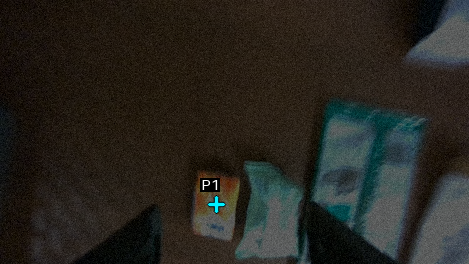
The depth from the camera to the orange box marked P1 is 28.6 cm.
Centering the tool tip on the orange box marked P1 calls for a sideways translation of 2.2 cm to the left.
